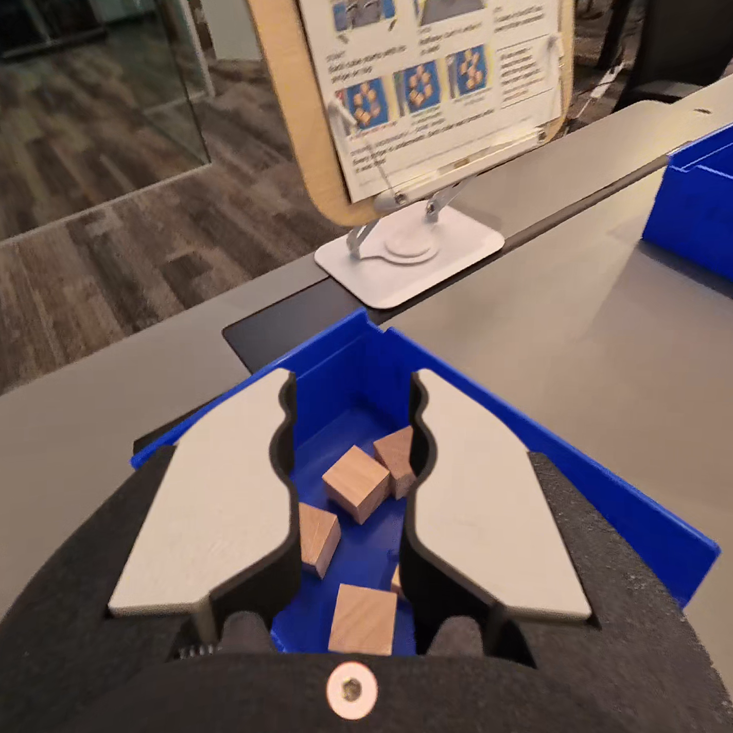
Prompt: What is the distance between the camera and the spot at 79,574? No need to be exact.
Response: ~6 cm.

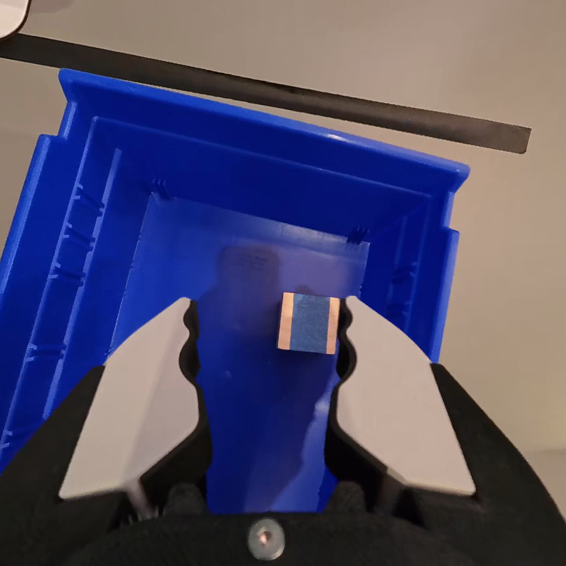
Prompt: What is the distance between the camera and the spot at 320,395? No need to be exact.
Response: ~24 cm.

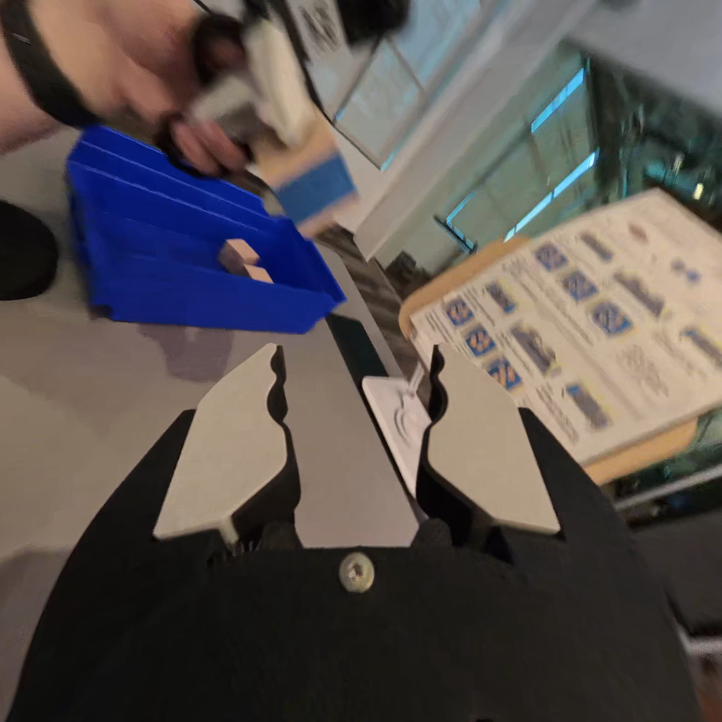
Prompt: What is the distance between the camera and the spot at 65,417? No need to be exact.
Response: ~24 cm.

